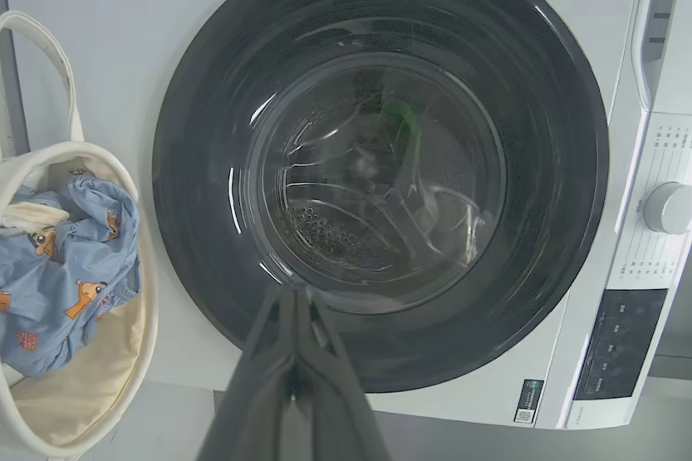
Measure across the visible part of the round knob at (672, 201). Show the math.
True span: about 5.7 cm
Opposite edges: (658, 231), (681, 183)
Span in the image = sqrt((681 - 658)^2 + (231 - 183)^2) = 53 px
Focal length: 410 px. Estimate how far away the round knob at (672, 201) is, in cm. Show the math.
Depth = focal length * true span / span in the image = 410 * 5.7 / 53 = 44.1 cm
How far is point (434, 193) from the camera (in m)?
0.489
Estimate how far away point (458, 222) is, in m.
0.484
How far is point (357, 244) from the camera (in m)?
0.525
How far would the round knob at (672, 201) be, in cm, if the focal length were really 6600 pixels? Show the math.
Depth = focal length * true span / span in the image = 6600 * 5.7 / 53 = 709.8 cm
